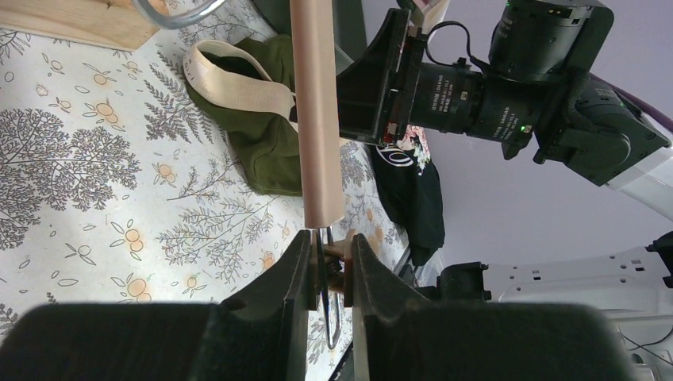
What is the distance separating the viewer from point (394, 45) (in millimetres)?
263

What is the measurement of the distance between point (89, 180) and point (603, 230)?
84.4 centimetres

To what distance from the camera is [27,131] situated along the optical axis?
206mm

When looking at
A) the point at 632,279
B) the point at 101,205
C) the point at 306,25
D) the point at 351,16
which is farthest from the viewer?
the point at 351,16

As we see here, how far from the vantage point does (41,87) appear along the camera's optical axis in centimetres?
21.9

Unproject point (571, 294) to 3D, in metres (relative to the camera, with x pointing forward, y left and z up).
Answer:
(0.408, -0.282, -0.122)

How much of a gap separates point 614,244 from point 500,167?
0.882 feet

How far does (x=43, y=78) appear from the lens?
0.725 feet

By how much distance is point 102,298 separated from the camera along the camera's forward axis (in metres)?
0.217

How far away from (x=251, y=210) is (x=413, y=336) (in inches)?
12.96

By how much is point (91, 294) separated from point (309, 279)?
0.185 metres

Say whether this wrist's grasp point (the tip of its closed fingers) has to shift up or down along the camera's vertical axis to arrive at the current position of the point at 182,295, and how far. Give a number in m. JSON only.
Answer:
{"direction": "down", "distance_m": 0.059}

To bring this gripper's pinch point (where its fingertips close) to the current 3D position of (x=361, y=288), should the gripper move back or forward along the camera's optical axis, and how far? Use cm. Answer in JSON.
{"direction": "back", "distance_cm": 6.3}

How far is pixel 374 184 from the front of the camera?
2.050 feet

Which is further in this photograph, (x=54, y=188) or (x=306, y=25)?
(x=54, y=188)

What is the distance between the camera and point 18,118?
0.671ft

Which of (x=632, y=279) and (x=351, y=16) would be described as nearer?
(x=632, y=279)

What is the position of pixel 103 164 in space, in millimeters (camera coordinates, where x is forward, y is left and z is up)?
(239, 166, 20)

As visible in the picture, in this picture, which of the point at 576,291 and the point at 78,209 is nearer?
the point at 78,209

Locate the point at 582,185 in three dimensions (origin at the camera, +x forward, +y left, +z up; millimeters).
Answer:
(677, -489, 16)

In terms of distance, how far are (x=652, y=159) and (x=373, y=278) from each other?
314 millimetres

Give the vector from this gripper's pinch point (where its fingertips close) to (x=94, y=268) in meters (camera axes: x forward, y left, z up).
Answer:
(0.068, 0.154, -0.029)

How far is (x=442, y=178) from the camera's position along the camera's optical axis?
2.573ft

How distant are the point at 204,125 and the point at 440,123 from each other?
0.220 meters

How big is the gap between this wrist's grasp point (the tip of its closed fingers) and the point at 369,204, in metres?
0.441

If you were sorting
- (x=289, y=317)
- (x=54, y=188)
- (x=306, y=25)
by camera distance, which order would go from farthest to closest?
(x=54, y=188)
(x=306, y=25)
(x=289, y=317)

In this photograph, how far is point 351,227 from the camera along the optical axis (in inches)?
20.14
